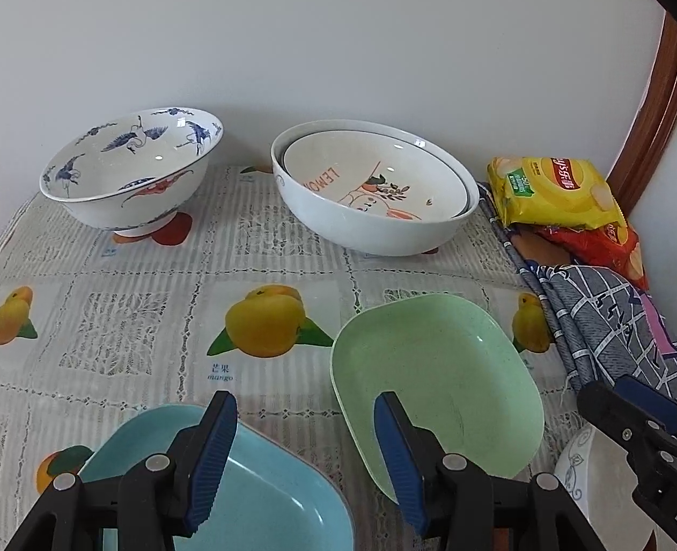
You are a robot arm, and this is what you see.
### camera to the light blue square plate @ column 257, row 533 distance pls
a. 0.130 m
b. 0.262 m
a

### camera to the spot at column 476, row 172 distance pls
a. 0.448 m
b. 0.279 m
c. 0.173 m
a

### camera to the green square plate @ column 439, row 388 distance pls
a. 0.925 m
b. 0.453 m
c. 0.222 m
c

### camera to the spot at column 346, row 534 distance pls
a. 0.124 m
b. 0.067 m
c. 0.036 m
a

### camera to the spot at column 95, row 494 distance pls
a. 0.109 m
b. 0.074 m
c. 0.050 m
c

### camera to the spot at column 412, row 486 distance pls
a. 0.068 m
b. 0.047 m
a

